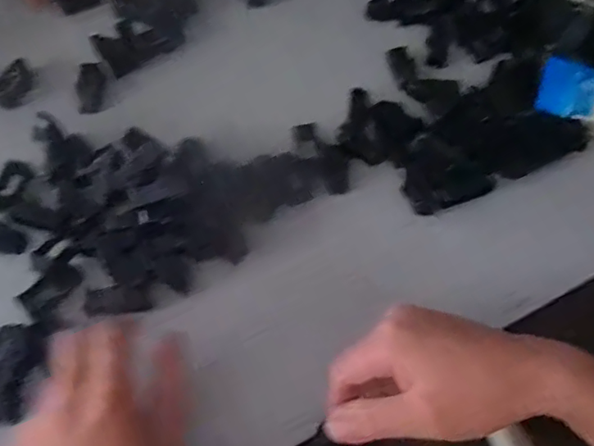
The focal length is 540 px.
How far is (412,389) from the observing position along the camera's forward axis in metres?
0.328

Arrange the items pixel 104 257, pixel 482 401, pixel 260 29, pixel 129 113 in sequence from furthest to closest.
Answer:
pixel 260 29
pixel 129 113
pixel 104 257
pixel 482 401

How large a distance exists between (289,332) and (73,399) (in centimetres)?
17.4

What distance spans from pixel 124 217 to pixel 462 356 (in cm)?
26.3

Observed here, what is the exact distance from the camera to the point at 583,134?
1.596ft

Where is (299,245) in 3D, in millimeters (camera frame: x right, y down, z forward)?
(1, 18, 448)

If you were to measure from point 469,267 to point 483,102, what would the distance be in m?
0.157

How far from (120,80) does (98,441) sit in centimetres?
34.7

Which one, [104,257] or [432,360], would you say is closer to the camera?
[432,360]

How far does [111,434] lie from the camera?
0.309 metres

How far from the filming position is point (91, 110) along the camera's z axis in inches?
19.53

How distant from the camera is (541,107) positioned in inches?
19.47

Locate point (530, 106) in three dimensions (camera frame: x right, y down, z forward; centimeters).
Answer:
(20.5, -10.3, 49.7)

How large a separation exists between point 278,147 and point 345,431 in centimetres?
24.0

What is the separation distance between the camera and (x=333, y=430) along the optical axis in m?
0.338

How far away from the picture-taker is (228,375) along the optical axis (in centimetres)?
39.2

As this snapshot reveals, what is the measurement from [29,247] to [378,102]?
0.330 m

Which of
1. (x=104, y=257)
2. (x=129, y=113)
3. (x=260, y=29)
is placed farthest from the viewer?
(x=260, y=29)

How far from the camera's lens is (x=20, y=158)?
1.509ft

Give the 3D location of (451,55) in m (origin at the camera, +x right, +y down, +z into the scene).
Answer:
(0.149, -0.163, 0.537)

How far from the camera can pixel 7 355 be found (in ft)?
1.218

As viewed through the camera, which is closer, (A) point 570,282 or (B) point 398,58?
(A) point 570,282
